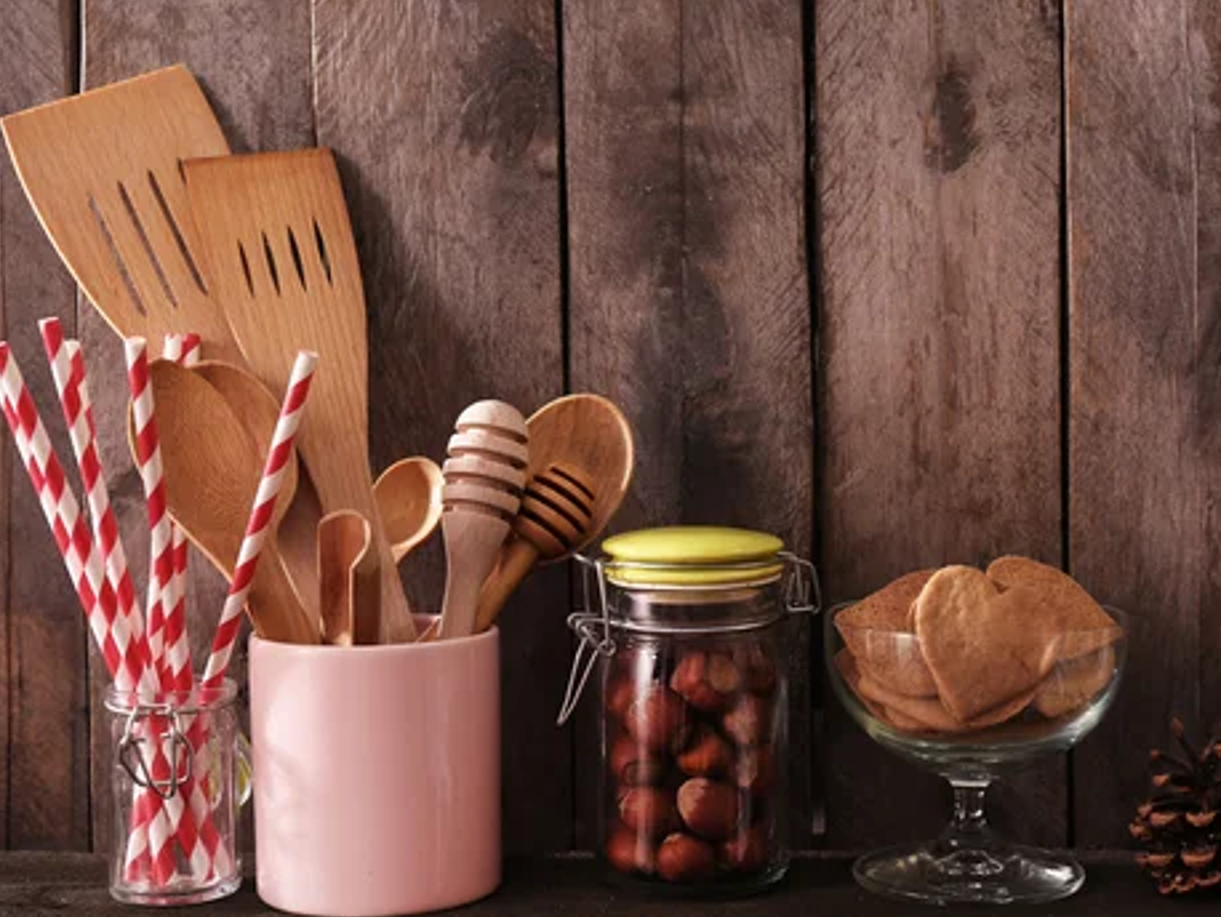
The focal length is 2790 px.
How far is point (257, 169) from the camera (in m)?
1.07
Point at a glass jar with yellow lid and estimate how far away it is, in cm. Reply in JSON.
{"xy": [694, 702], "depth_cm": 101.6}
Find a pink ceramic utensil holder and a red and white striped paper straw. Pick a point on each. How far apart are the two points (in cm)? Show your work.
Pink ceramic utensil holder: at (377, 774), depth ~ 99.8 cm
Red and white striped paper straw: at (153, 606), depth ~ 102.6 cm
Gap in the image plane ~ 10.5 cm
Depth gap = 102.6 - 99.8 = 2.8 cm
Distance = sqrt(gap in the image plane**2 + depth gap**2) = sqrt(10.5**2 + 2.8**2) = 10.9 cm
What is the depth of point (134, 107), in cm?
107.6
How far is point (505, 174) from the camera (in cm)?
110.0
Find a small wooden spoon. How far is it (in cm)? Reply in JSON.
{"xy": [222, 494], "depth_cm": 103.1}
